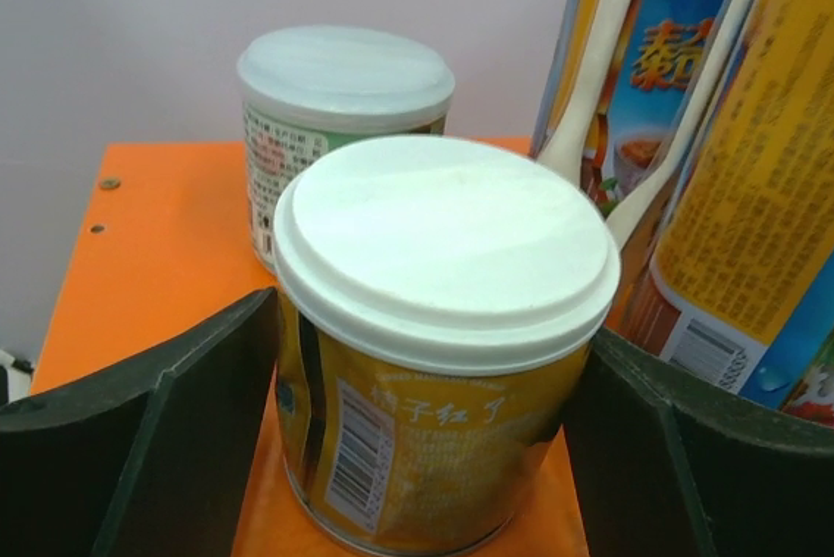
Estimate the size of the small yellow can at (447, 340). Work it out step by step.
True size ≈ 9.2 cm
Opposite edges: (446, 138), (449, 555)
Size in the image = √((449 − 446)² + (555 − 138)²) = 417 px
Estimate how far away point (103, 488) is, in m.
0.07
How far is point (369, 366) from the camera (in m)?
0.09
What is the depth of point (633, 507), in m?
0.09
